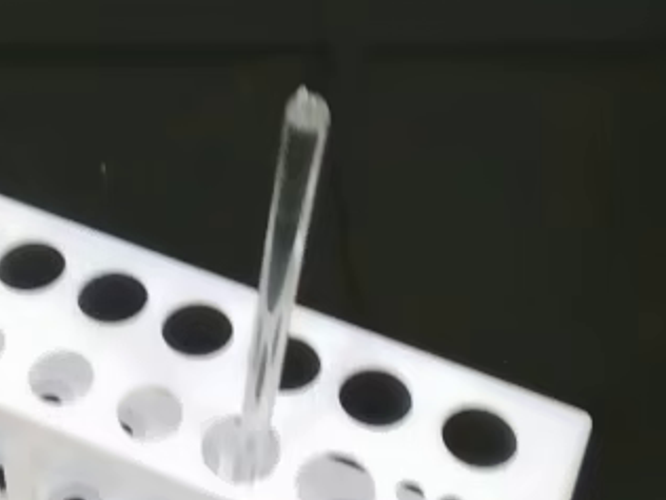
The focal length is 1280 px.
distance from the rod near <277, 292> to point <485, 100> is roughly 33.7 cm
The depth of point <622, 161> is 57.4 cm.
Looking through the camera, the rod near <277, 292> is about 27.3 cm away.
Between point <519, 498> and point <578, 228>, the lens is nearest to point <519, 498>.
